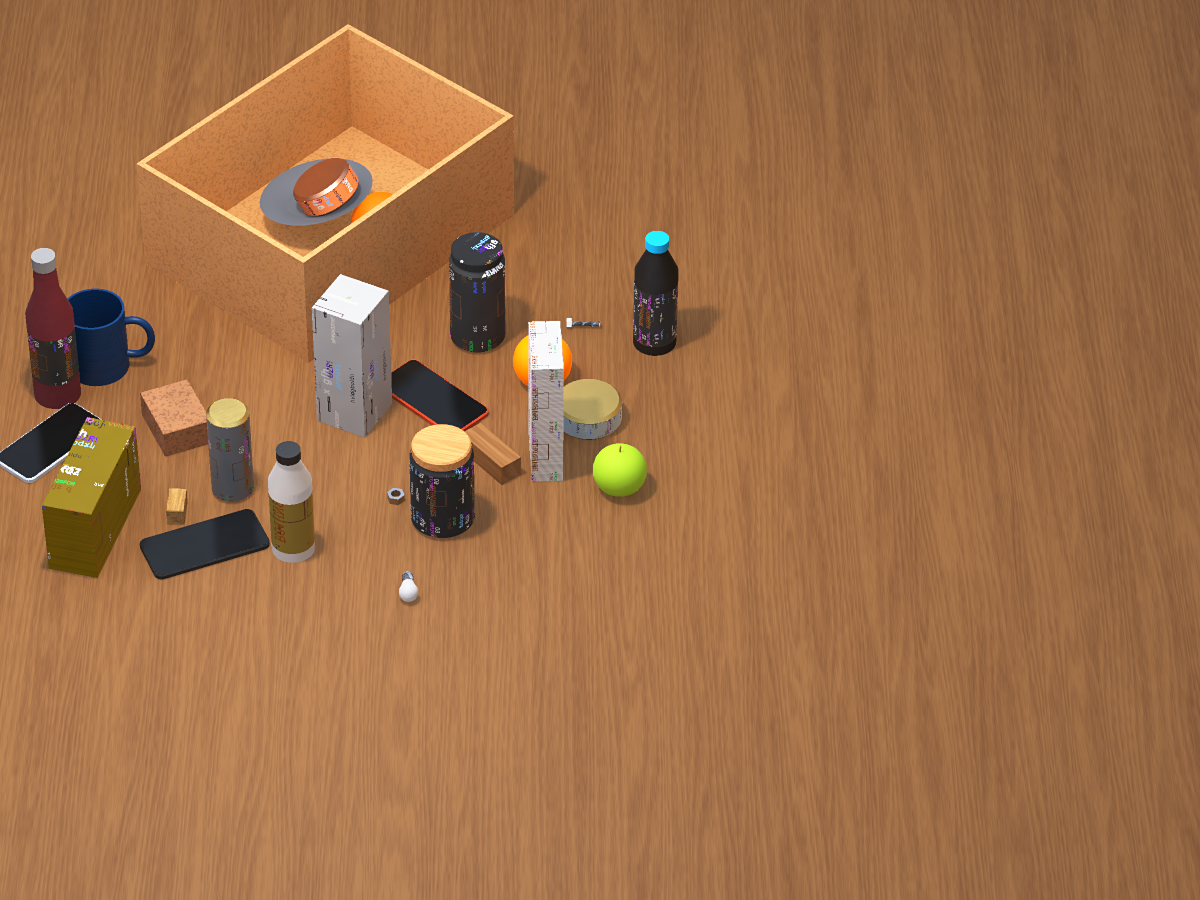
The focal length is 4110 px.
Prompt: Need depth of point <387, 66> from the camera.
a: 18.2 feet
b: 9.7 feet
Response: a

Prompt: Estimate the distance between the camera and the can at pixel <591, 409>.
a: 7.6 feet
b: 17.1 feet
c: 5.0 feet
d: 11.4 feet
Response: b

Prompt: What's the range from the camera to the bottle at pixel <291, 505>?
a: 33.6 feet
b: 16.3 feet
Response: b

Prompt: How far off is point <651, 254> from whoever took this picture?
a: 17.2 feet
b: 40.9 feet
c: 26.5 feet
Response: a

